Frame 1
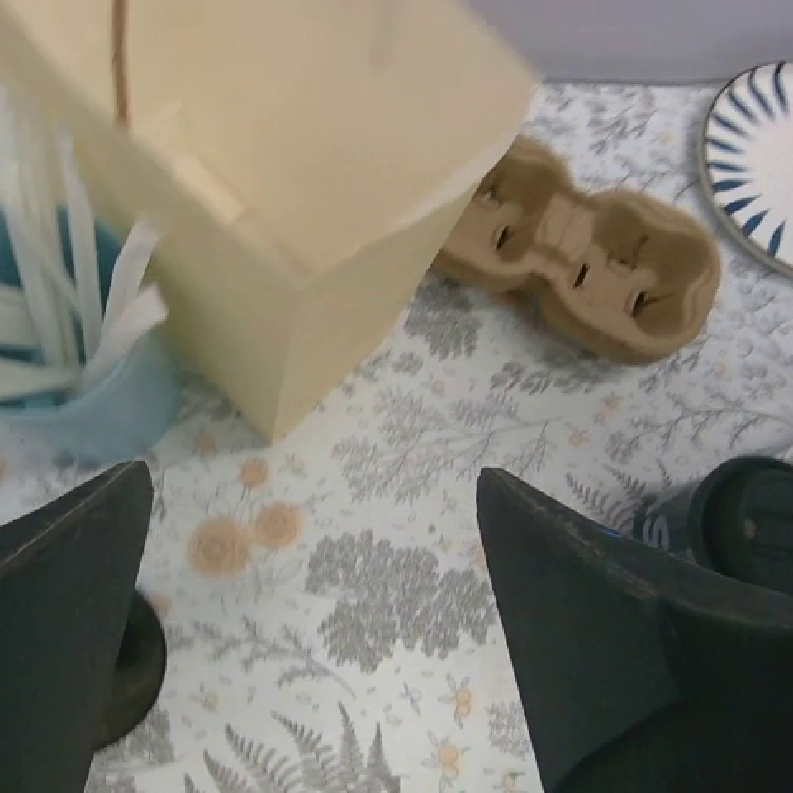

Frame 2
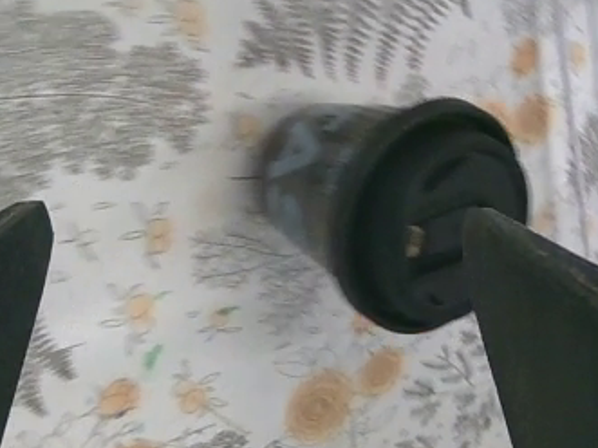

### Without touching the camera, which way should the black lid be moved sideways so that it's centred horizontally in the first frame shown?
left

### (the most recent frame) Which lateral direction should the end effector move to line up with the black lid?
right

